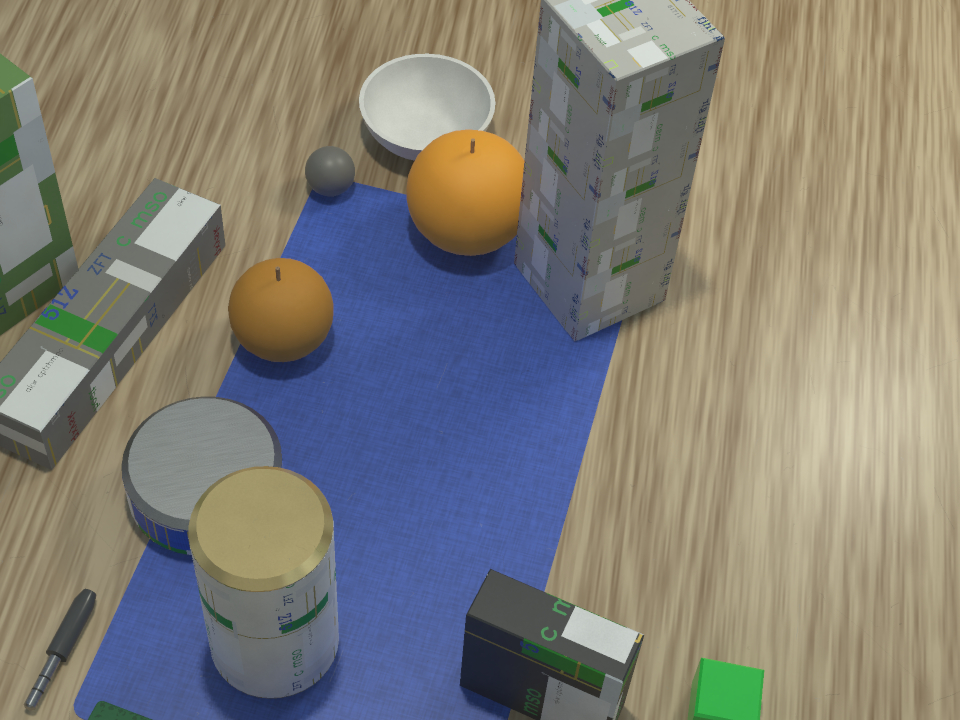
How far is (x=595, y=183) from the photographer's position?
0.846m

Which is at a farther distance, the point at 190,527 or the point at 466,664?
the point at 466,664

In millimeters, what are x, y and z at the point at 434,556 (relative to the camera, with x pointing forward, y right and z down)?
(864, -25, 106)

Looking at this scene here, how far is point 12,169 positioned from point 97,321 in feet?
0.316

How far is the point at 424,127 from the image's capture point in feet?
3.437

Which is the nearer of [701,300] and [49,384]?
[49,384]

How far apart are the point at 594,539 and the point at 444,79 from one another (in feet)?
1.139

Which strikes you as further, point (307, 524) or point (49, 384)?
point (49, 384)

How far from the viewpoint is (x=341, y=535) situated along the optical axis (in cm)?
86.8

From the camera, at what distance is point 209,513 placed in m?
0.732

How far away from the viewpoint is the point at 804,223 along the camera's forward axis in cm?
102.0

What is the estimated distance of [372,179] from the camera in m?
1.024

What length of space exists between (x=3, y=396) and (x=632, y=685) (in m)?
0.369

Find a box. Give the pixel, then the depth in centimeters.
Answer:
(104, 320), 89.8 centimeters

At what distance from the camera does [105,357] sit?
2.922 feet

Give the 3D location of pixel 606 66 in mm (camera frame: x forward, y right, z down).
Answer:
(787, 62, -144)

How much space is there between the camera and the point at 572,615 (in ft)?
2.485

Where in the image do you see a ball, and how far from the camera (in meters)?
(330, 171), 0.989 meters

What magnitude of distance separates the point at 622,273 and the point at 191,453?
0.871 ft
